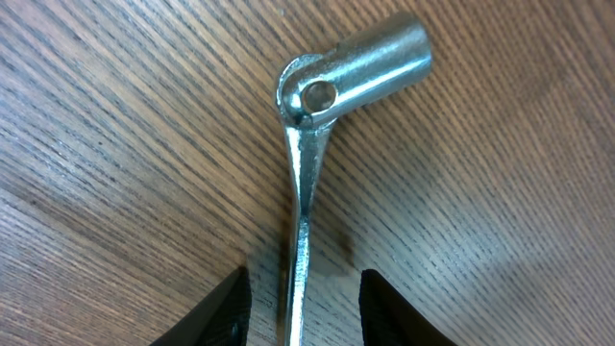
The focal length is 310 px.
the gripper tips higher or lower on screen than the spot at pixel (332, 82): lower
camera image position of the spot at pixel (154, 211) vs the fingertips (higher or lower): higher
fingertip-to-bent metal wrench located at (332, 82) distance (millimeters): 60
